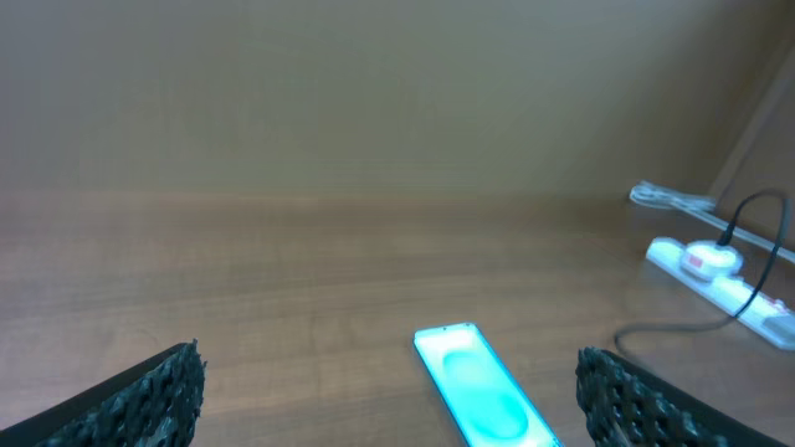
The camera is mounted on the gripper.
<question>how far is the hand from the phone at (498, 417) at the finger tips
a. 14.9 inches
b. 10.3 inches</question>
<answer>b</answer>
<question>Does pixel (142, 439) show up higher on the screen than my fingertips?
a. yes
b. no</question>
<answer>b</answer>
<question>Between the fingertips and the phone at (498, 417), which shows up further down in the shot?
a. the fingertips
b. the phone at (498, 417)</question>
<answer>b</answer>
